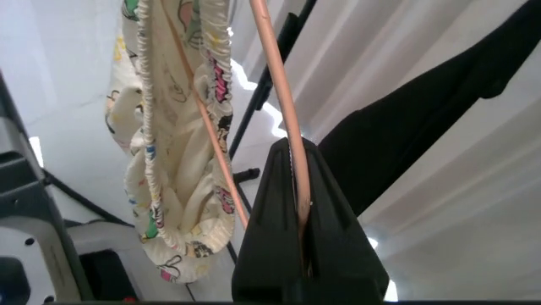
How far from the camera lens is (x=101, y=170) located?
1008 mm

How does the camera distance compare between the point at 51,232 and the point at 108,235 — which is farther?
the point at 108,235

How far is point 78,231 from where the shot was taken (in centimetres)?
65.5

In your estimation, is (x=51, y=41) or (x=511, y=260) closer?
(x=511, y=260)

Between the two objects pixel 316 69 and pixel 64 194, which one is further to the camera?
pixel 316 69

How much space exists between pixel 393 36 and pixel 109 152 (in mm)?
1188

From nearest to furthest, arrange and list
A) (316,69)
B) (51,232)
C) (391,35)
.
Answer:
(51,232)
(391,35)
(316,69)

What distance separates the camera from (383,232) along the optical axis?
4.248 feet

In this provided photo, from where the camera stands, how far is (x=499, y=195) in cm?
89.8

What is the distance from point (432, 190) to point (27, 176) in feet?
3.914

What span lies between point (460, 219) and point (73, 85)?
1.665 m

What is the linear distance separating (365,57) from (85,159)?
1187 mm

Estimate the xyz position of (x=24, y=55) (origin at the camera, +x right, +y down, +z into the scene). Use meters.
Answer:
(-1.046, -0.415, 1.156)

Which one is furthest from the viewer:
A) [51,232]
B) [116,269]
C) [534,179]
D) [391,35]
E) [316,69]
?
[316,69]

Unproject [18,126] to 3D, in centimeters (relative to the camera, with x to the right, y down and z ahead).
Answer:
(-29.9, -3.0, 32.1)

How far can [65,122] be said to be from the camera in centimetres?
105.6

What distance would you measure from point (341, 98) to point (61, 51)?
1.320 m

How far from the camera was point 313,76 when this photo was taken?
4.545 ft

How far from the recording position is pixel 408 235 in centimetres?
120.5

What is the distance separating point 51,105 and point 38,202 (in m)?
1.017

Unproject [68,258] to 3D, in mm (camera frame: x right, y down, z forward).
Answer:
(-209, 111, 280)

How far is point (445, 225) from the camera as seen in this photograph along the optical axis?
1.068 m

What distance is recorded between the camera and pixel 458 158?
0.944 metres
